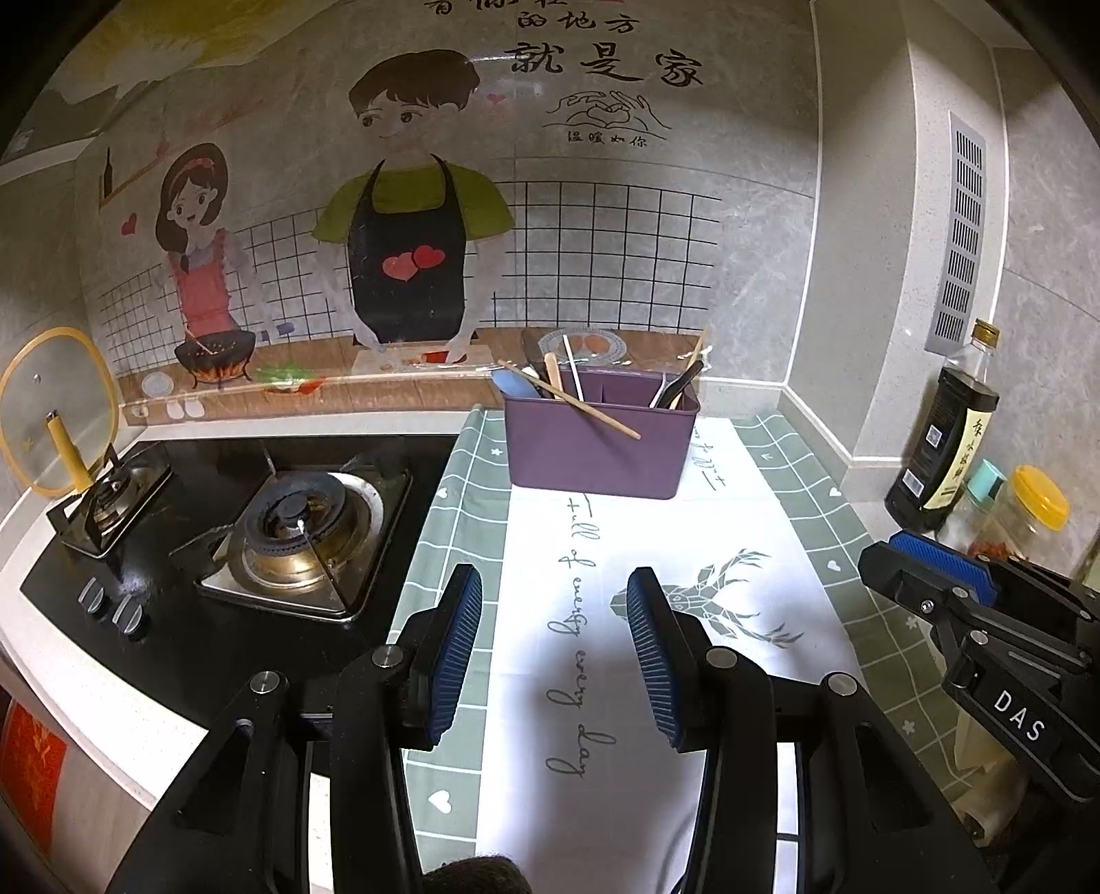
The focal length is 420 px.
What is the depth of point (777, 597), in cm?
32.3
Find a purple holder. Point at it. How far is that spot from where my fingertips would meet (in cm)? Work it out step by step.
Where the fingertips would meet: at (550, 575), depth ≈ 13.1 cm
Purple holder: at (559, 448), depth ≈ 41.3 cm
Forward = object depth − fingertip depth = 41.3 − 13.1 = 28.2 cm
Right of the fingertips ≈ 0.8 cm
Down from the fingertips ≈ -5.1 cm
Distance = √(forward² + right² + down²) = √(28.2² + 0.8² + (-5.1)²) = 28.7 cm
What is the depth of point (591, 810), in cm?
19.2
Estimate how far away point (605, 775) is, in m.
0.212
